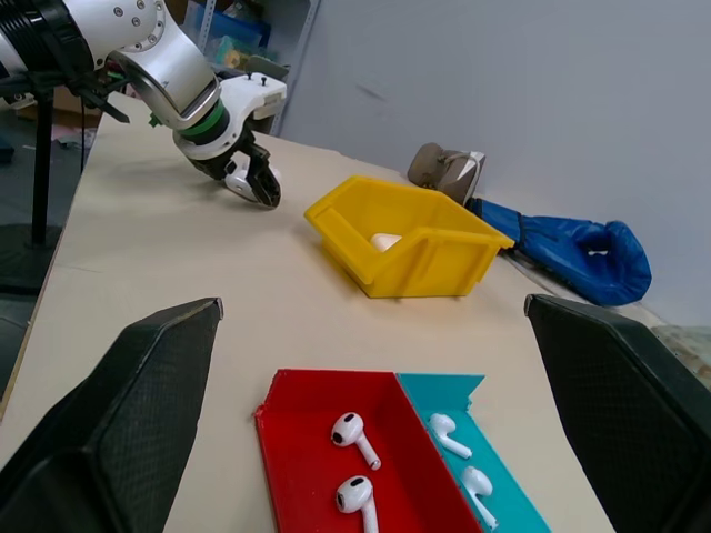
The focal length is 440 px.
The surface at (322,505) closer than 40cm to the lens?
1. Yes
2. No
1
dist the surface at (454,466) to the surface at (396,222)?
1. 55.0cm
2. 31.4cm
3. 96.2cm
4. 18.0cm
2
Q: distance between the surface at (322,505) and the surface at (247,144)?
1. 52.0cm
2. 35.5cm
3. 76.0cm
2
